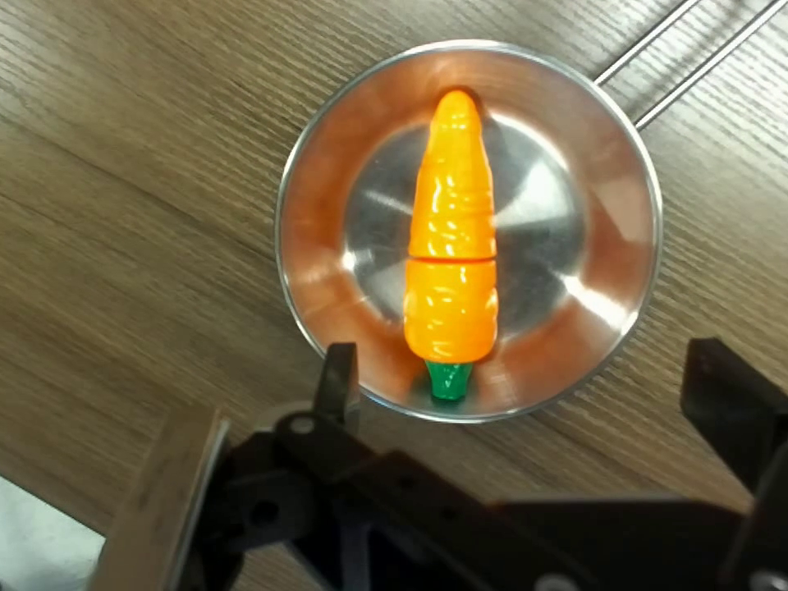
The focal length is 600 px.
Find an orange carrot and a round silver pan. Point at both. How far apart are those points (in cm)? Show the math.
Orange carrot: pixel (452, 221), depth ~ 19.9 cm
Round silver pan: pixel (622, 196), depth ~ 21.3 cm
Difference in the image plane ~ 6.2 cm
Depth difference = 21.3 - 19.9 = 1.4 cm
Distance = sqrt(difference in the image plane**2 + depth difference**2) = sqrt(6.2**2 + 1.4**2) = 6.4 cm
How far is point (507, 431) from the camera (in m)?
0.255
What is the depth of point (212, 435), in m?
0.109
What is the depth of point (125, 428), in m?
0.261
